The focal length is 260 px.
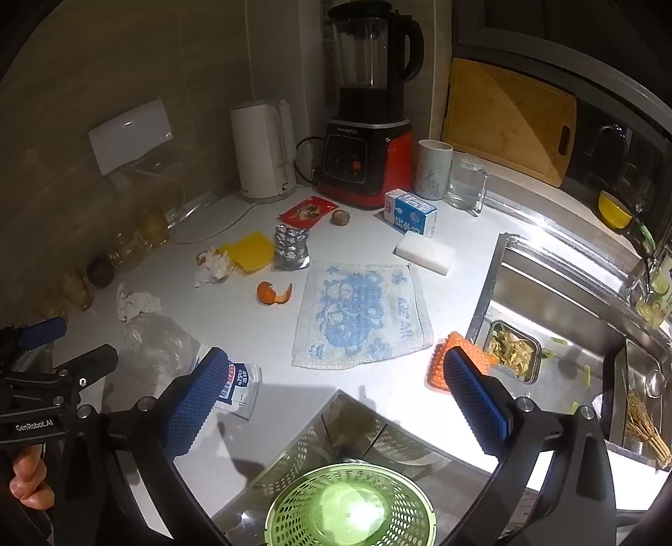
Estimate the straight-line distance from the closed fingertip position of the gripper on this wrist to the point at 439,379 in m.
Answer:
0.198

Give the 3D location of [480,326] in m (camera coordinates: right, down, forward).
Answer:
(0.213, 0.073, 0.334)

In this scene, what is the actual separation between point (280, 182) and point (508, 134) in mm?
645

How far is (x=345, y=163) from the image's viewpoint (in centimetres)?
52.7

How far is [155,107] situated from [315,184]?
1.523ft

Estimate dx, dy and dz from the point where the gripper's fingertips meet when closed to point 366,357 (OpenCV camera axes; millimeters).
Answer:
(38, 64, 181)

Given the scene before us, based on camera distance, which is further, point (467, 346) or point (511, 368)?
point (511, 368)

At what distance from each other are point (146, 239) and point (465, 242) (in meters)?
0.704

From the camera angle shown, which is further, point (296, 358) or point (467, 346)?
point (296, 358)

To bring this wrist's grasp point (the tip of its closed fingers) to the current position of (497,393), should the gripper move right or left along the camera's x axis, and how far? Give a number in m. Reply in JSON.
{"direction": "right", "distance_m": 0.056}

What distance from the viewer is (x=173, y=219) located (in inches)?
22.37

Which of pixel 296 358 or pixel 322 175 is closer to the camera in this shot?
pixel 296 358

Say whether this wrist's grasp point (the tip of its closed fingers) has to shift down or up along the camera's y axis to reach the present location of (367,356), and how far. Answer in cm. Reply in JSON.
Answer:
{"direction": "down", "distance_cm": 6.2}

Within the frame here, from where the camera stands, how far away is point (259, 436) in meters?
0.240

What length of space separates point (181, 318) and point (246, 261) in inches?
5.89

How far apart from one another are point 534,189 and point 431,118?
32.2 cm

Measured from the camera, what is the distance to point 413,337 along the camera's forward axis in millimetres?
324

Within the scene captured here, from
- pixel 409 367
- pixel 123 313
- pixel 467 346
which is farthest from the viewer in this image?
pixel 123 313

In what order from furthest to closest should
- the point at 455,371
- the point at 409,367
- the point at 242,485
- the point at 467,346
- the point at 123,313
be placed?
1. the point at 123,313
2. the point at 409,367
3. the point at 467,346
4. the point at 242,485
5. the point at 455,371

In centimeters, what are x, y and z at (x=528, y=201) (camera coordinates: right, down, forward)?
(48.8, -19.0, 50.1)

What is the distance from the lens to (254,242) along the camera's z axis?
0.467 metres

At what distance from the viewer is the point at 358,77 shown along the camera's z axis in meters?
0.442

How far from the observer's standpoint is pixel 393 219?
50.7cm

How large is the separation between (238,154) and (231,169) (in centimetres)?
13.4

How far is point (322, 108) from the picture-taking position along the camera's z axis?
569 mm

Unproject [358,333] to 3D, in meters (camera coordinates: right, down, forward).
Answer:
(0.031, 0.074, 0.336)

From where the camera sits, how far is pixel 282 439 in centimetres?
23.9
